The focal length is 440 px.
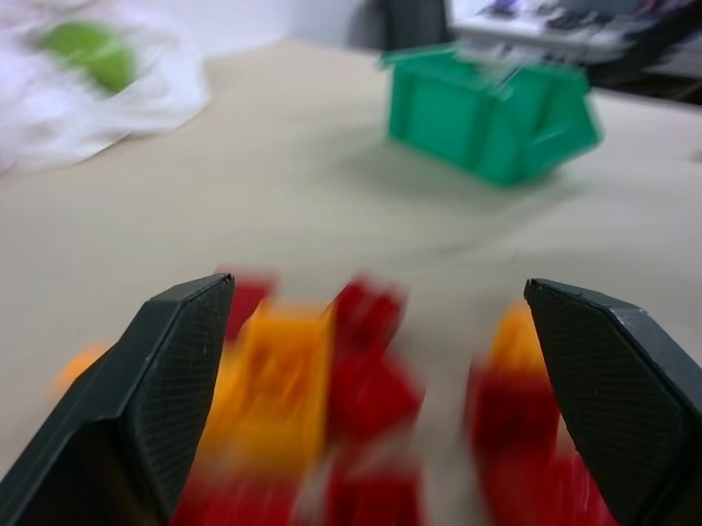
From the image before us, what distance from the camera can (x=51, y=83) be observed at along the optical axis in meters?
0.413

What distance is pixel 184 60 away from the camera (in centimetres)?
53.1

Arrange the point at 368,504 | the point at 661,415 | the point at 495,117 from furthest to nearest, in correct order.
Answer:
the point at 495,117 > the point at 368,504 > the point at 661,415

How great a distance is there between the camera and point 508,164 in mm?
363

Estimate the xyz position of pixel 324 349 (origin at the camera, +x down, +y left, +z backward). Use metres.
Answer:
(0.032, 0.010, -0.167)

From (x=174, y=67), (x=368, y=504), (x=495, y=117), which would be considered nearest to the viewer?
(x=368, y=504)

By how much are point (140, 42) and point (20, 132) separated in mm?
196

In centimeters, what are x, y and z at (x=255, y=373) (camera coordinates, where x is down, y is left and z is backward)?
(4.0, 3.5, -15.7)

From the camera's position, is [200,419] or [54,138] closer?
[200,419]

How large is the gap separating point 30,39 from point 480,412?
21.50 inches

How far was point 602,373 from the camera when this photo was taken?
0.241ft

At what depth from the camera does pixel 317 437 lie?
0.488 feet

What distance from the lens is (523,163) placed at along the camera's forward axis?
1.193 ft

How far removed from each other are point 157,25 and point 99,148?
0.217m

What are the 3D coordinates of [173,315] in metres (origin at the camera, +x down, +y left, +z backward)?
(0.008, 0.029, -0.072)

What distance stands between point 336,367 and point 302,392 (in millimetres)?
22

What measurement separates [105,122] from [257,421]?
0.388 metres

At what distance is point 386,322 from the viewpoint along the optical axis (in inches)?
7.83

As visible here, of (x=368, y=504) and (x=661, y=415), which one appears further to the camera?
(x=368, y=504)

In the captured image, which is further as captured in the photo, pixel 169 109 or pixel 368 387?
pixel 169 109

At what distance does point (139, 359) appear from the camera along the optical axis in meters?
0.063

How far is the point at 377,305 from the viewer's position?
8.08 inches

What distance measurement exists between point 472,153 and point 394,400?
0.289m
